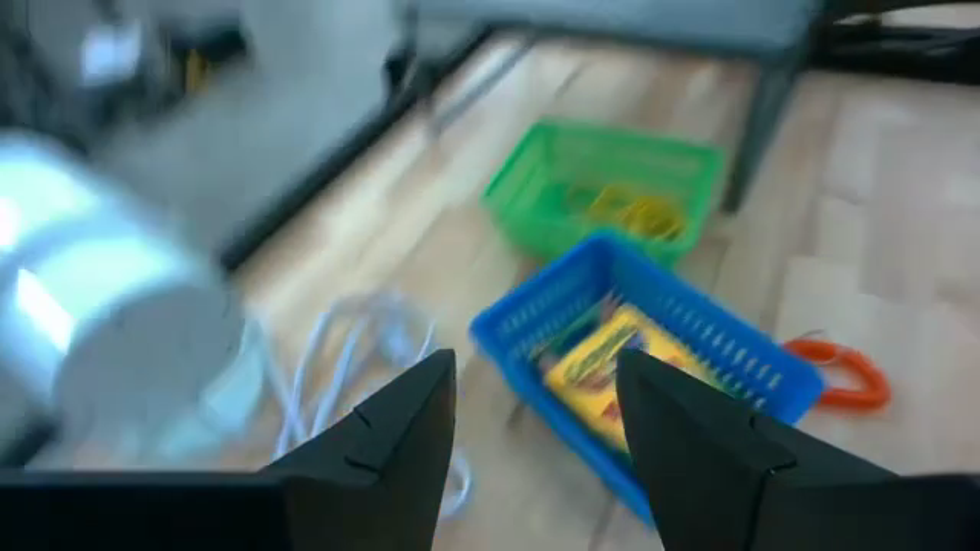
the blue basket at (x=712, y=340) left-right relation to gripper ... right
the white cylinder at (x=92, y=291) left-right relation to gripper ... left
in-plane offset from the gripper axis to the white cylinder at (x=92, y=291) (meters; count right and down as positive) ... [-0.185, 0.022]
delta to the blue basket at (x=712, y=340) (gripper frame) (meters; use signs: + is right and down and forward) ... [0.114, 0.073, 0.157]
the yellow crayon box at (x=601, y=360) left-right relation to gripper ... right
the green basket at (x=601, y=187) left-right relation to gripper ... right
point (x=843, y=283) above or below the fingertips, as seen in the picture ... above
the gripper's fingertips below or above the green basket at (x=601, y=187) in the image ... below
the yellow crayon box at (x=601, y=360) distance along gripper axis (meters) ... 0.159
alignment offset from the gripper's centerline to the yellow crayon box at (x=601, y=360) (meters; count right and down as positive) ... [0.051, 0.087]
